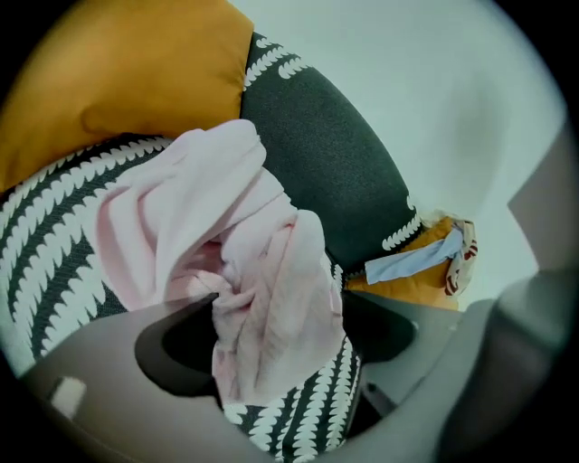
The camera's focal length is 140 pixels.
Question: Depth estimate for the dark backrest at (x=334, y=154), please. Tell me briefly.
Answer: About 0.284 meters.

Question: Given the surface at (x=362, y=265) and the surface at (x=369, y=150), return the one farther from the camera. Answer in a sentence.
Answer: That would be the surface at (x=362, y=265).

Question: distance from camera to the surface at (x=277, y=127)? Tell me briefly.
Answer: 0.273 meters, roughly.

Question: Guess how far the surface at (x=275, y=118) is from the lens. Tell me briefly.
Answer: Around 0.262 meters.

